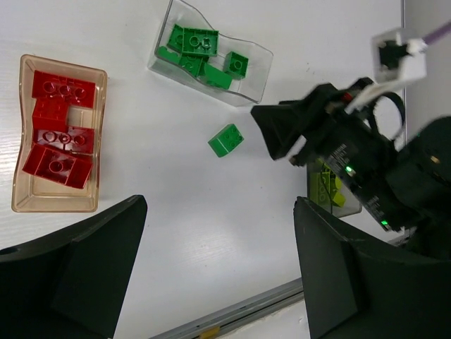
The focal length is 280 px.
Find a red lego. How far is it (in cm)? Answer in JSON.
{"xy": [77, 92], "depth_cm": 33.3}
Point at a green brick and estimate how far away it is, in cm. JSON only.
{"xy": [229, 138], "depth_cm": 43.0}
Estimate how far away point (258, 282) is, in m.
0.50
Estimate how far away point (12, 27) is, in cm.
31.7
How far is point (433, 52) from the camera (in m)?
0.65
